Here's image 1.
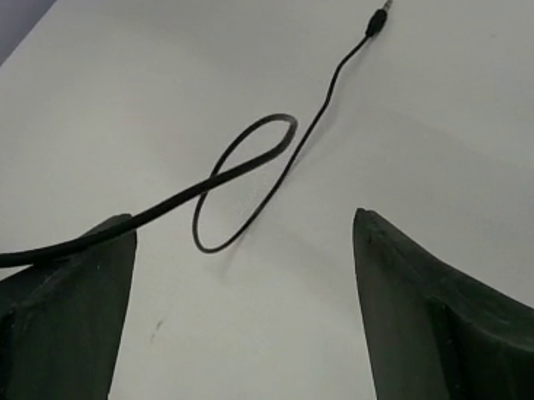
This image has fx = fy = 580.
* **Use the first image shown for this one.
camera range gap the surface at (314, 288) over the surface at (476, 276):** 4.0 cm.
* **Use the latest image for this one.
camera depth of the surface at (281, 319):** 29.4 cm.
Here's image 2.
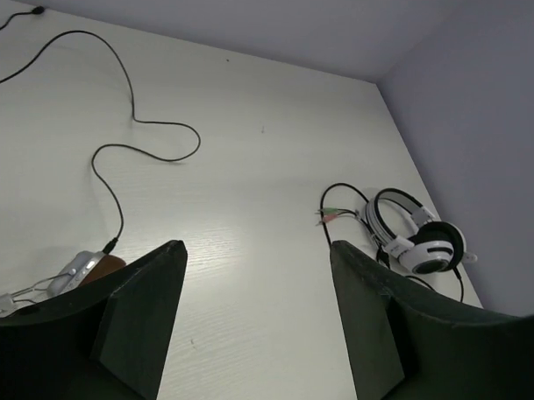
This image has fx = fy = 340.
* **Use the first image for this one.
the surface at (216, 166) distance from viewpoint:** 36.7 cm.
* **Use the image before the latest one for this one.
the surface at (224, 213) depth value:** 34.7 cm.
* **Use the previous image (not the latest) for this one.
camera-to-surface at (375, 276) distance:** 12.4 cm.
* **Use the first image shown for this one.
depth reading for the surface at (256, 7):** 42.4 cm.
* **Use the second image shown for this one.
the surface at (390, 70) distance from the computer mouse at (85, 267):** 88.8 cm.
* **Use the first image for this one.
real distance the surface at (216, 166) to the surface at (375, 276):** 25.2 cm.
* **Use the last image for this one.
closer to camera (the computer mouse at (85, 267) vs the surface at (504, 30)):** The computer mouse at (85, 267).
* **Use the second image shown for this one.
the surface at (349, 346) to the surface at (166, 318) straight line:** 6.6 cm.
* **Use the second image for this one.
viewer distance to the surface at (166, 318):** 12.3 cm.
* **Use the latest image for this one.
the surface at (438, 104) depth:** 83.3 cm.
